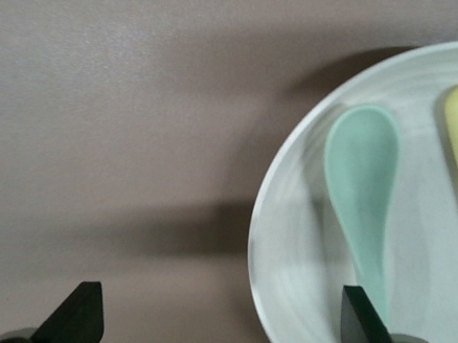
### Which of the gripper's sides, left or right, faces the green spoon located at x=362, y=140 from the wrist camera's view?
right

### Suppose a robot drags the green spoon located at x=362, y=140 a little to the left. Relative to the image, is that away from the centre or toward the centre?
toward the centre

